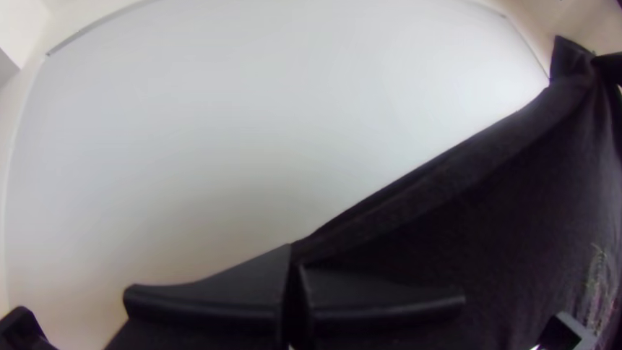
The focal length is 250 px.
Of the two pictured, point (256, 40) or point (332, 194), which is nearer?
point (332, 194)

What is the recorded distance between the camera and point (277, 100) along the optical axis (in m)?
0.360

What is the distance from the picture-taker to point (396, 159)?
0.350 metres

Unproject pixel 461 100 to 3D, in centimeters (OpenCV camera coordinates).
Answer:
(29.3, -14.5, 40.2)

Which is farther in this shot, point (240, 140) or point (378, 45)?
point (378, 45)

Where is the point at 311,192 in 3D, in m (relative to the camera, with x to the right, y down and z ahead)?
(0.000, 0.023, 0.323)

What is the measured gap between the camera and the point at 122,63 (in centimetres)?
36.9

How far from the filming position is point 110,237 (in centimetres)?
27.5

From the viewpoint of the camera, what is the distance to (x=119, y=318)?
0.237 meters

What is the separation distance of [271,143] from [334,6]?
35.1 cm

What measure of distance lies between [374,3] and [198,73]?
418mm

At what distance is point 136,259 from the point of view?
0.890 ft

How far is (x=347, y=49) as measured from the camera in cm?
40.6

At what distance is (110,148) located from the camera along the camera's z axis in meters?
0.315

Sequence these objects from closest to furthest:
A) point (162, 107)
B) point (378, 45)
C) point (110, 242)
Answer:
1. point (110, 242)
2. point (162, 107)
3. point (378, 45)

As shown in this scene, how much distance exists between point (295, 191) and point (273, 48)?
256mm

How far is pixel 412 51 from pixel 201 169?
43.9cm

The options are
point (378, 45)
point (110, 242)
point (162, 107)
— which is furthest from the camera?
point (378, 45)

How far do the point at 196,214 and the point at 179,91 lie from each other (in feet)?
0.686

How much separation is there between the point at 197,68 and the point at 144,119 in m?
0.126

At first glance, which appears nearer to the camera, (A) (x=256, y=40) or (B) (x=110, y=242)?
(B) (x=110, y=242)

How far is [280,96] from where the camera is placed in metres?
0.363

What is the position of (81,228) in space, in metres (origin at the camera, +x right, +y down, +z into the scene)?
(-0.370, 0.084, 0.270)
